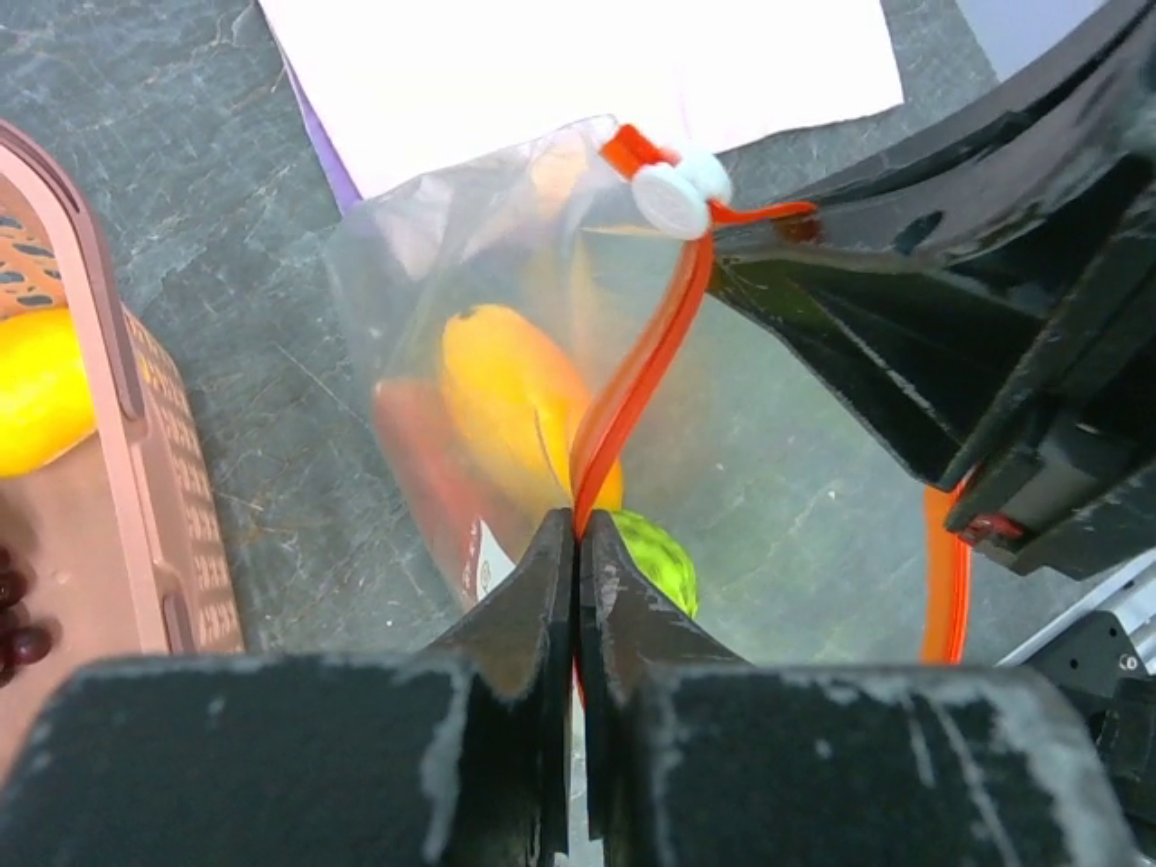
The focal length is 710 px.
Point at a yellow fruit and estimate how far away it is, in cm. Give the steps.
Pixel: (46, 401)
Opposite edges: (47, 311), (47, 461)
Span in the image = 461 − 311 = 150 px
Physical span ≈ 6.9 cm
Depth = focal length × physical span / span in the image = 710 × 6.9 / 150 = 32.7 cm
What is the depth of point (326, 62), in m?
0.415
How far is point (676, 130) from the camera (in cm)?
45.9
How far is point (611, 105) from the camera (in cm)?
45.0
